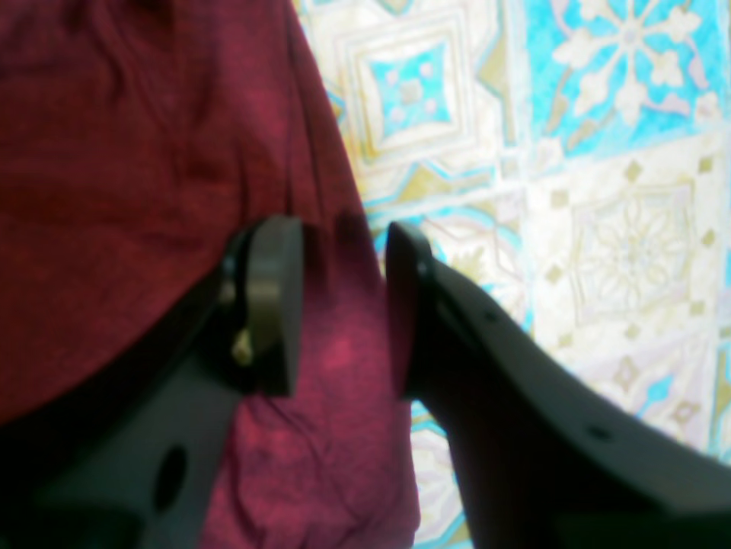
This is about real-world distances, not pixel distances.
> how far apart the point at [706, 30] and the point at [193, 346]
~222 millimetres
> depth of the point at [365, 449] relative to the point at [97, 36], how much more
~58 millimetres
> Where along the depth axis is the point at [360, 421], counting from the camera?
~186 millimetres
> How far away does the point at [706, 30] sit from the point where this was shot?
~173 millimetres
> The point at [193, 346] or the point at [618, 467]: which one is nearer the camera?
The point at [618, 467]
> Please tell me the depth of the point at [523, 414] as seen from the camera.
~62 millimetres
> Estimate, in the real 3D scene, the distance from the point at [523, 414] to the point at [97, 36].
~165 millimetres
